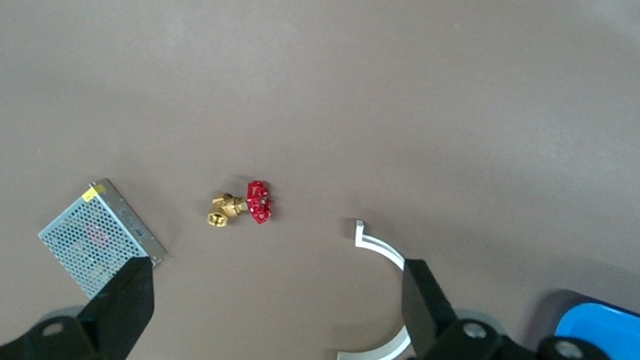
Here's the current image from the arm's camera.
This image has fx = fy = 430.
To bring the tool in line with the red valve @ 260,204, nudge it left.
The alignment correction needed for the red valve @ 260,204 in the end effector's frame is 0.041 metres left and 0.063 metres down.
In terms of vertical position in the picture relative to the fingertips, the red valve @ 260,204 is further up.
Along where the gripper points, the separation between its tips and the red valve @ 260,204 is 0.329 metres.
